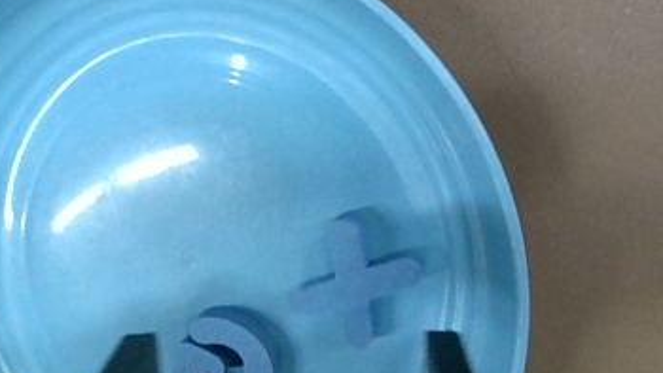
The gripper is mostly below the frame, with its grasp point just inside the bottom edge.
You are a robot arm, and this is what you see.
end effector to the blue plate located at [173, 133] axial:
0.067 metres
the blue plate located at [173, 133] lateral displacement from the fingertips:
0.040 metres left
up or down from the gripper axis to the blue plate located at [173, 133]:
up
